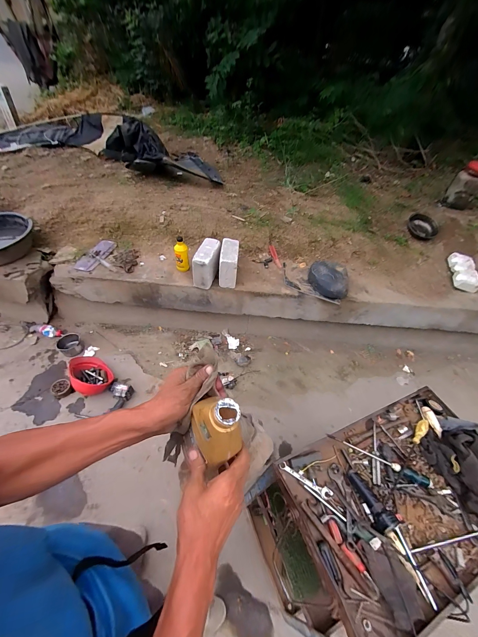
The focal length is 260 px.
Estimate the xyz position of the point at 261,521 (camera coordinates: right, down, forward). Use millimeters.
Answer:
(94, 860, 1097)

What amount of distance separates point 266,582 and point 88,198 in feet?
7.536

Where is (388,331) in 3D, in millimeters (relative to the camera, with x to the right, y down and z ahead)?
(1055, 89, 1827)

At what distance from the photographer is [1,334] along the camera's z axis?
1.693 meters

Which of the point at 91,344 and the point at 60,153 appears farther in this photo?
the point at 60,153

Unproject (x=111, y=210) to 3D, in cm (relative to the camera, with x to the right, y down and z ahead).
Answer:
(-86.4, -73.3, 175.0)

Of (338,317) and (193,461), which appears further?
(338,317)

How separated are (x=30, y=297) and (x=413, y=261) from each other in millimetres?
2473

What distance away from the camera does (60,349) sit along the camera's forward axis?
162.7 centimetres

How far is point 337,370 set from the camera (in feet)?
5.859

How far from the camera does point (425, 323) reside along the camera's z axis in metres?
1.608

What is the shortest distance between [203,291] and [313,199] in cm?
144.3

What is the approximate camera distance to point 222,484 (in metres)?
0.349

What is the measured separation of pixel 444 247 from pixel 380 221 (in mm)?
462

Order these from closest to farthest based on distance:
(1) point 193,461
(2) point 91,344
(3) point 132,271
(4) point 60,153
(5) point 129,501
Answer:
(1) point 193,461 → (5) point 129,501 → (3) point 132,271 → (2) point 91,344 → (4) point 60,153

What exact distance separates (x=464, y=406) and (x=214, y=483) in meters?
1.963

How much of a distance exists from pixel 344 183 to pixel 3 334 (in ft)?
9.621

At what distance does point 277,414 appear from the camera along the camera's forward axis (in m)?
1.513

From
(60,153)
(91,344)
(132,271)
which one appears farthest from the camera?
(60,153)

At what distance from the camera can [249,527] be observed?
1105 mm

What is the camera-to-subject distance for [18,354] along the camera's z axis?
1597 millimetres

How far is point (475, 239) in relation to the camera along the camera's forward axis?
185.8cm
